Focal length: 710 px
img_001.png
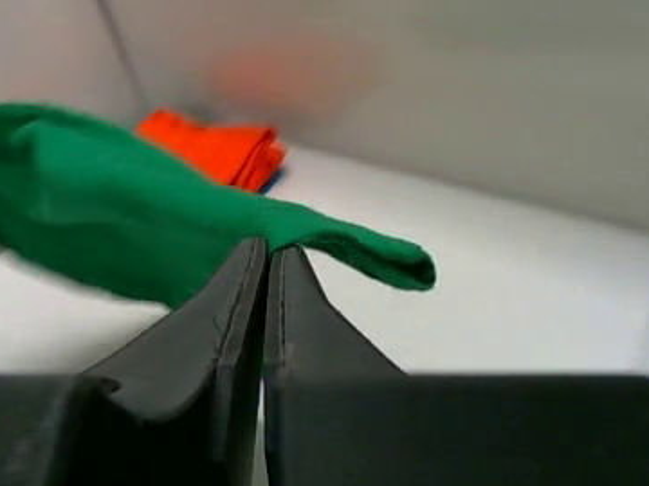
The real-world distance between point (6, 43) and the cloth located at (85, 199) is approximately 831 mm.
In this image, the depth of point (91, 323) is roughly 823 mm.
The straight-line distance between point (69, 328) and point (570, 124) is 602 mm.
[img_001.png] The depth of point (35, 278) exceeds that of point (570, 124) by 171 mm.
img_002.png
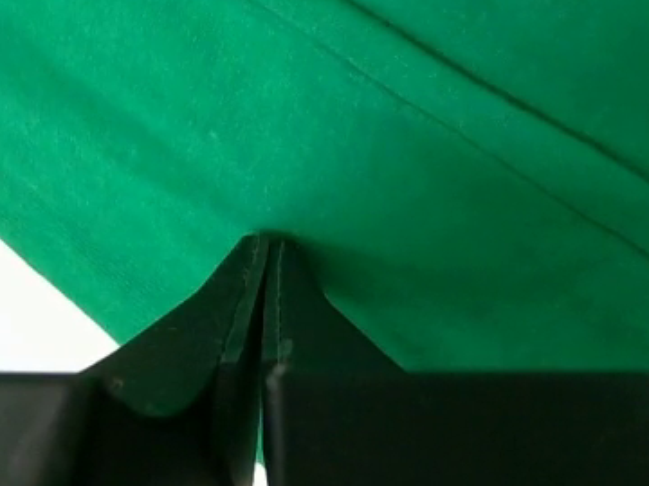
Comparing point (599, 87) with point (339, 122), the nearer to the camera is point (599, 87).
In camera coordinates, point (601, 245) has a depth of 111 mm.
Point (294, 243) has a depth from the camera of 140 mm.
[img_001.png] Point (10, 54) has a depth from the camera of 926 mm.
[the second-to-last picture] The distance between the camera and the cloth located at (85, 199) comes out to 210 mm.
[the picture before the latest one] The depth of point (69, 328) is 824 mm.
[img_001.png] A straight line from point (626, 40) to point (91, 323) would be 641 mm long.
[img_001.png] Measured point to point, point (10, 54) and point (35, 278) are 307 mm apart.
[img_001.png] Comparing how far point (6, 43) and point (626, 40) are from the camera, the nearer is point (626, 40).
